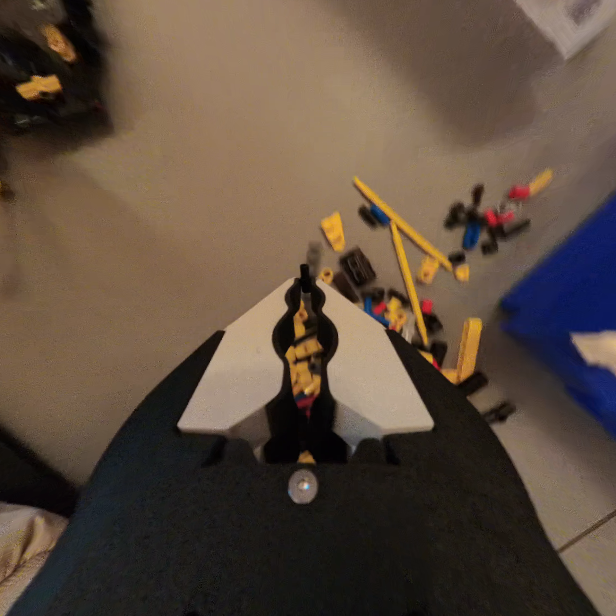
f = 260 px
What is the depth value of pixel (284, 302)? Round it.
11 cm
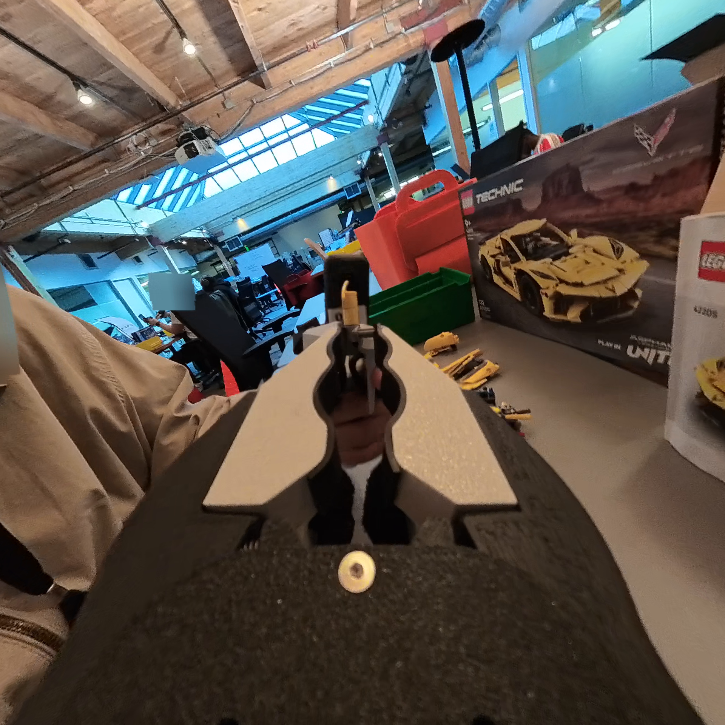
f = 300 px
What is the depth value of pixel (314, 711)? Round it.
4 cm
